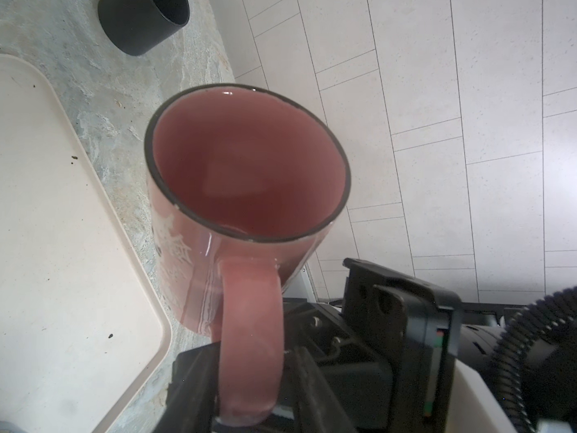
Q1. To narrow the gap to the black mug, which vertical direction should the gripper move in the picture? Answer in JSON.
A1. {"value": "up"}

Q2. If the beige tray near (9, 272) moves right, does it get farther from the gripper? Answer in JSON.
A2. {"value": false}

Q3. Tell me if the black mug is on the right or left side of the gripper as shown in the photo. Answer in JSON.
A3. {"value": "left"}

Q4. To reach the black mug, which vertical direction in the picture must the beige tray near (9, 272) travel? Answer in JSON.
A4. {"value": "up"}

